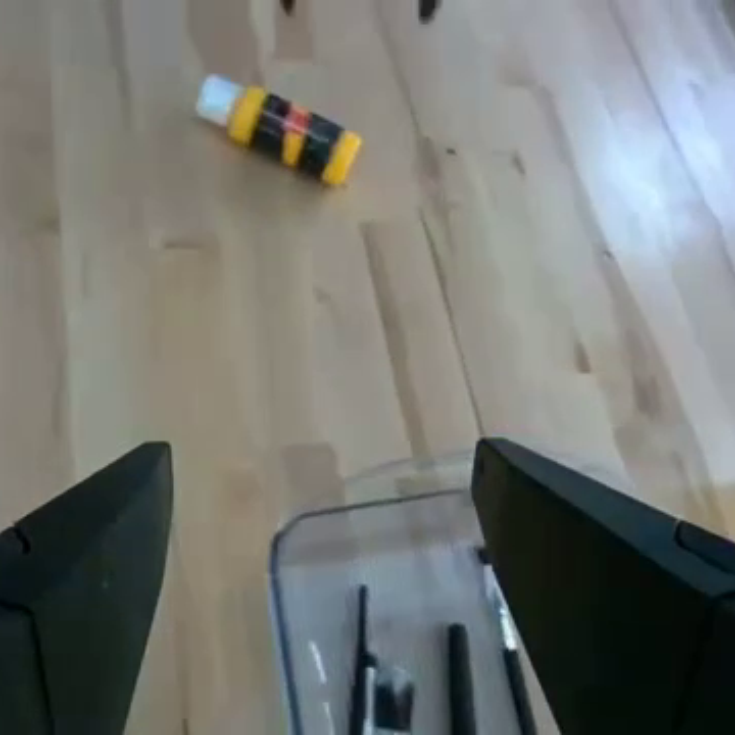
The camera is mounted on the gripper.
1. Do you know how far the fingertips are from the cap near x=219, y=92?
about 13.4 inches
